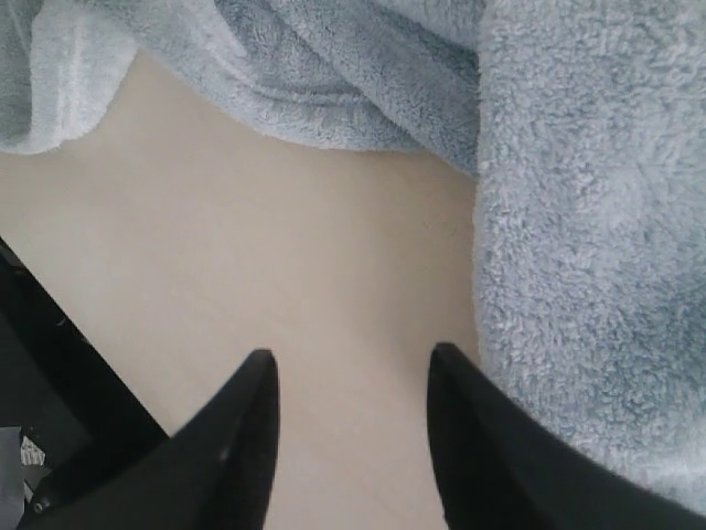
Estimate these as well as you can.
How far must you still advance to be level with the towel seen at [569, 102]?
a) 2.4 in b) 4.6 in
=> a
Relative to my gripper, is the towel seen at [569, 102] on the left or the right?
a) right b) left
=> a
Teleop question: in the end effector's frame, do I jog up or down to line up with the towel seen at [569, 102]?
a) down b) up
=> b
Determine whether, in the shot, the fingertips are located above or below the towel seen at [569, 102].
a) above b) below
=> b
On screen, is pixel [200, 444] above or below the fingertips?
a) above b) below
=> b
